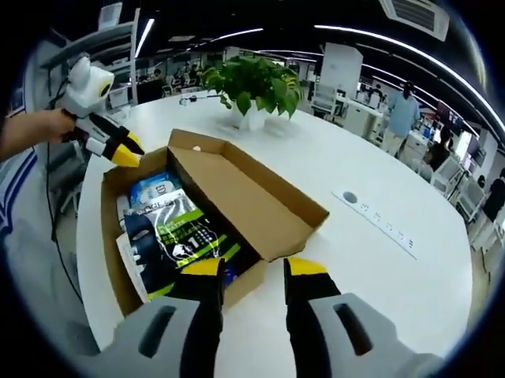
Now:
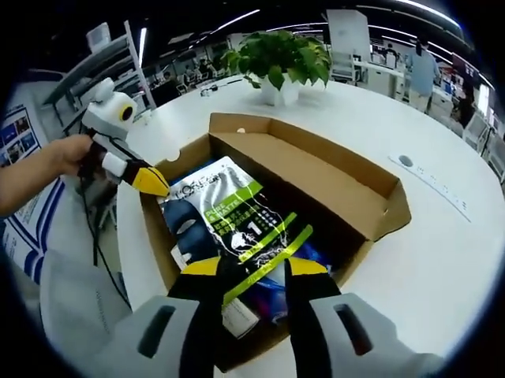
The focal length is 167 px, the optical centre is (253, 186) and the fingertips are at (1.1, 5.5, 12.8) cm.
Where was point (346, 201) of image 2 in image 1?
[261, 225]
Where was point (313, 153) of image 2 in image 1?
[256, 180]
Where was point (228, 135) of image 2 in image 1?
[183, 151]
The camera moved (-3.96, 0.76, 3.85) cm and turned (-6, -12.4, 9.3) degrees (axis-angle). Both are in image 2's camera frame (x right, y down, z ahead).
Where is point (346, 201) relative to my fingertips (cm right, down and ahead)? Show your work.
Match in image 1: (261, 225)
Lens distortion: too large to triangulate
Estimated depth ≈ 15.8 cm
Right of the camera ≈ 9.9 cm
Down from the camera ≈ 1.6 cm
From the fingertips = (right, down, depth) - fingertips = (9.9, 1.6, 15.8) - (1.1, 5.5, 12.8) = (8.8, -3.9, 3.0) cm
Between the fingers? no
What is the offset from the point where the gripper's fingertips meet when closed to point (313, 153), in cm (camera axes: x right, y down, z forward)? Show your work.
Match in image 1: (256, 180)
Lens distortion: too large to triangulate
Estimated depth ≈ 29.5 cm
Right of the camera ≈ 11.3 cm
Down from the camera ≈ -6.2 cm
From the fingertips = (right, down, depth) - fingertips = (11.3, -6.2, 29.5) - (1.1, 5.5, 12.8) = (10.2, -11.7, 16.7) cm
Between the fingers? no
